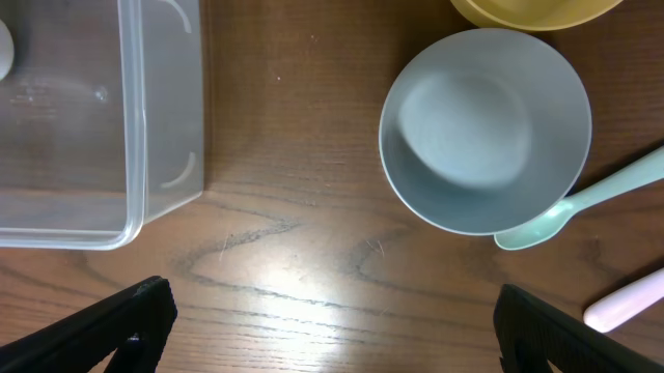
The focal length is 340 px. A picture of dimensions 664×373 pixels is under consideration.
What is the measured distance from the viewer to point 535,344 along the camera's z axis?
3.01 inches

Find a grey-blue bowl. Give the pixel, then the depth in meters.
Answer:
[485, 131], 0.236 meters

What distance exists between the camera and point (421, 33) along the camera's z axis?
0.235 m

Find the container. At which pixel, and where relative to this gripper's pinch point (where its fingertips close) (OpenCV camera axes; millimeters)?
(156, 123), offset (-122, -78, 143)

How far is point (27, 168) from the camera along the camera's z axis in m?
0.285

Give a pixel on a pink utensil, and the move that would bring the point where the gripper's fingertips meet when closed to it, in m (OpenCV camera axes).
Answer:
(628, 300), offset (0.213, 0.048, 0.143)

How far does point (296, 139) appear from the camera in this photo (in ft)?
0.839

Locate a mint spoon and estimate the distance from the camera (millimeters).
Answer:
(581,202), 231 millimeters

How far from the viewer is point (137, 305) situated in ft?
0.260

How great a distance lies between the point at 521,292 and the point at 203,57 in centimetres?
25.5

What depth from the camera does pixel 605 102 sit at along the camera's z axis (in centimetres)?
22.7

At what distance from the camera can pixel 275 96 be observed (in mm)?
253

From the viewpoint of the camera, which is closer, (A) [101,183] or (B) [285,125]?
(B) [285,125]

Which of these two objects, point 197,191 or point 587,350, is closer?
point 587,350

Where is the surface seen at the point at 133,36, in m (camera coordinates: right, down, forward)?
(-0.134, -0.102, 0.229)

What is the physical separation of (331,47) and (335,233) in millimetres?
139

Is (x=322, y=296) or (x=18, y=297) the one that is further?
(x=18, y=297)

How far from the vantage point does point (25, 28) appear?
0.268 metres

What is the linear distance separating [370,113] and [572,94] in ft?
0.400

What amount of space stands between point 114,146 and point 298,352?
227 millimetres

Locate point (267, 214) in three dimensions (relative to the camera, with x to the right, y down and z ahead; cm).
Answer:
(-4.9, 2.4, 26.7)
